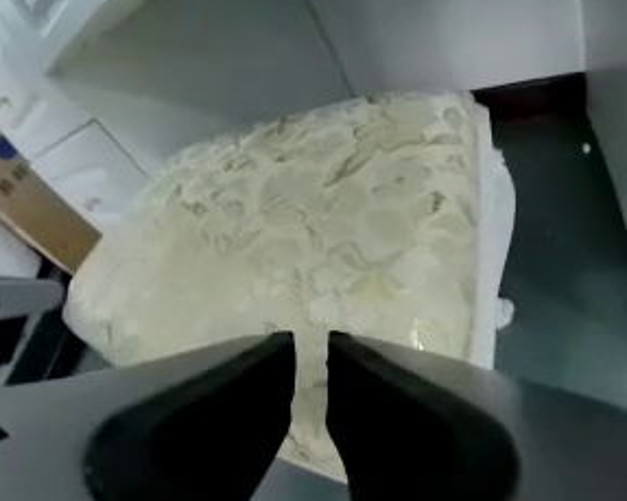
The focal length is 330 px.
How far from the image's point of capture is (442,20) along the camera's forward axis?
577 mm

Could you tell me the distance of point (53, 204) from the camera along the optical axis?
679 mm

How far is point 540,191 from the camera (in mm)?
567

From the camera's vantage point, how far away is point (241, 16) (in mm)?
493

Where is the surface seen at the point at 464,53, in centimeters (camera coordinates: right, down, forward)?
(35.7, -43.7, 62.8)

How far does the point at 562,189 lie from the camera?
0.544 m

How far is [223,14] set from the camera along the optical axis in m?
0.463

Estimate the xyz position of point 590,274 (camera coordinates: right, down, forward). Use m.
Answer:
(0.442, 0.062, 0.452)

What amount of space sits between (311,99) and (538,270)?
0.574m

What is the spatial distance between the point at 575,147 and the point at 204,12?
776 millimetres

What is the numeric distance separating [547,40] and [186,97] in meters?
0.745

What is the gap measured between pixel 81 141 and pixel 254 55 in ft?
1.123

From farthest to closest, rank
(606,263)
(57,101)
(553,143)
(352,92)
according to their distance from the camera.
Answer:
(352,92) > (553,143) > (606,263) > (57,101)

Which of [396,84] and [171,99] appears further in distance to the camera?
[396,84]

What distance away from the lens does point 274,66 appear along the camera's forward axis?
0.581 metres

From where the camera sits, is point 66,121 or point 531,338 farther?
point 531,338

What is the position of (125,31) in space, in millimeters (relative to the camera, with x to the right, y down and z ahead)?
(-252, -274, 332)

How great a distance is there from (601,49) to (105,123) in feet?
2.713

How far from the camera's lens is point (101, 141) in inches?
14.59

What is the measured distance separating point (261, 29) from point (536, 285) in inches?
26.83

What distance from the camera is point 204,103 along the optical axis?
18.27 inches

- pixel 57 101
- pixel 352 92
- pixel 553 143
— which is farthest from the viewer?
pixel 352 92
